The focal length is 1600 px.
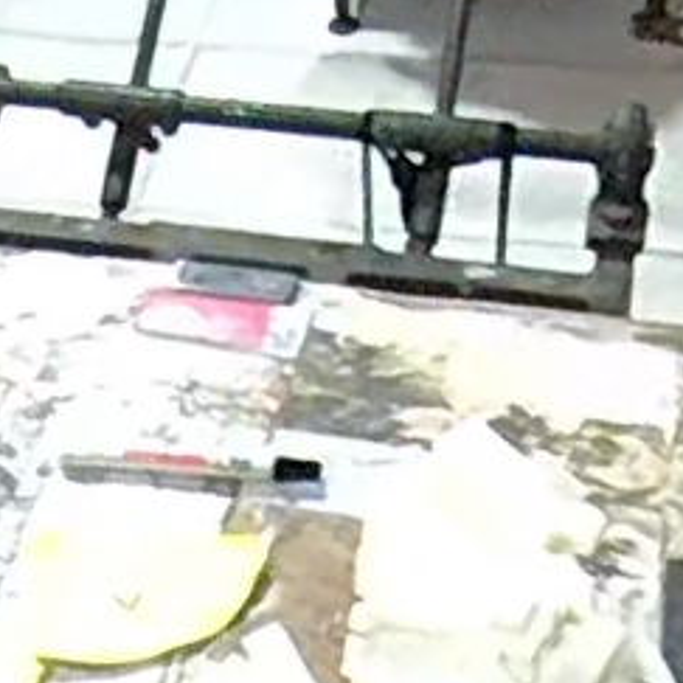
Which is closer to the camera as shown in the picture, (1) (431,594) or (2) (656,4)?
(1) (431,594)

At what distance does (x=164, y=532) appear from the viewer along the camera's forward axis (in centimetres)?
85.6

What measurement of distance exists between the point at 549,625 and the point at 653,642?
0.072 meters

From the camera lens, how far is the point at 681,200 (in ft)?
7.186

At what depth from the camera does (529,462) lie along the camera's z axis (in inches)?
34.41

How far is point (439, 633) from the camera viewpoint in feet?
2.531

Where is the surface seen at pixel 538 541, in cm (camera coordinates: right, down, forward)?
(10.1, 10.3, 82.9)

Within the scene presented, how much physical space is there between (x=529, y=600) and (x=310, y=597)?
116 millimetres

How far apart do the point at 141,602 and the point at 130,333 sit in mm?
202

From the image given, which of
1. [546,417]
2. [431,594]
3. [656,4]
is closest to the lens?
[431,594]

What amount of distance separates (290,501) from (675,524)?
0.681ft

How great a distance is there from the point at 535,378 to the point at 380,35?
5.604 ft

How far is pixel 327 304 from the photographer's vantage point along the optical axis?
3.224 ft

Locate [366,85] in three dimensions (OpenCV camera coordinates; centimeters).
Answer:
(4.1, -41.9, 262.4)

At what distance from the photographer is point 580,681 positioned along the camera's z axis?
2.534 feet

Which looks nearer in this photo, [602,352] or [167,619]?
[167,619]

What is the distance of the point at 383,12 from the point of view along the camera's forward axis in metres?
2.571

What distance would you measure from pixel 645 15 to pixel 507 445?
1815mm

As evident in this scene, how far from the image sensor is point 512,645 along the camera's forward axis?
2.518 feet

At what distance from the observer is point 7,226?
107.0 centimetres

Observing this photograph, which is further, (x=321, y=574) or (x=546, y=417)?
(x=546, y=417)

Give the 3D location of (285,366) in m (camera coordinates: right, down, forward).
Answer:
(-0.034, 0.015, 0.953)

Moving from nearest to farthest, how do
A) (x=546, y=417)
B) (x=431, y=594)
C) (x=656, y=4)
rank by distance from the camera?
(x=431, y=594) < (x=546, y=417) < (x=656, y=4)
